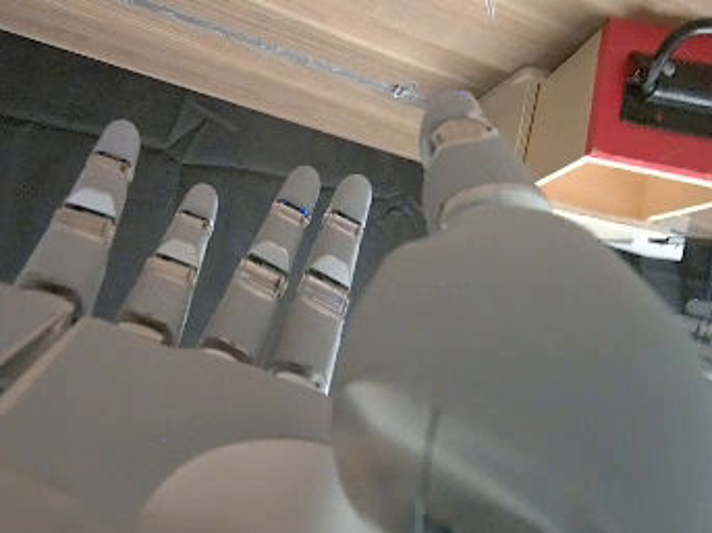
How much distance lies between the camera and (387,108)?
59.8 cm

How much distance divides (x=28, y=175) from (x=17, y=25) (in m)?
0.188

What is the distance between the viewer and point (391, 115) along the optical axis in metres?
0.613

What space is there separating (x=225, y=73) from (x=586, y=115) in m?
0.409

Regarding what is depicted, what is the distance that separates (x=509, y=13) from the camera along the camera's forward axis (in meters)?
0.345

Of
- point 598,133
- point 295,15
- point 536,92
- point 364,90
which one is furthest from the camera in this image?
point 364,90

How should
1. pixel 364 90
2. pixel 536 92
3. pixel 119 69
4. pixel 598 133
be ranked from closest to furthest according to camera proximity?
pixel 598 133 < pixel 536 92 < pixel 364 90 < pixel 119 69

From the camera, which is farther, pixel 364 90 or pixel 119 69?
pixel 119 69

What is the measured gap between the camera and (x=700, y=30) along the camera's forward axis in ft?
0.916

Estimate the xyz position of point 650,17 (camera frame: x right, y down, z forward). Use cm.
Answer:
(18.6, -15.0, 33.1)

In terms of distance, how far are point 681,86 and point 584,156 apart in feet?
0.209

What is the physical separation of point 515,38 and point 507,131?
8.7 centimetres

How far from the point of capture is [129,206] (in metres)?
0.652

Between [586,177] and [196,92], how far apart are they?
0.528 meters

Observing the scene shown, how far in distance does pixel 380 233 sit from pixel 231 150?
293 millimetres

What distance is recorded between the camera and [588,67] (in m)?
0.354

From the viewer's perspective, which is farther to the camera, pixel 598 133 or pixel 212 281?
pixel 212 281

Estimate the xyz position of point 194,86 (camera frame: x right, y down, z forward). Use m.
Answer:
(-0.239, -0.245, 0.635)

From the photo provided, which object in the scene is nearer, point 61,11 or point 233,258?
point 61,11

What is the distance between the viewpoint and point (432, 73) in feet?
1.531

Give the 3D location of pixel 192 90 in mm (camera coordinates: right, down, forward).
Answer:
(-255, -253, 669)

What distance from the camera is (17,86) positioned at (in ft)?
1.868

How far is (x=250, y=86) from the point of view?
0.595m
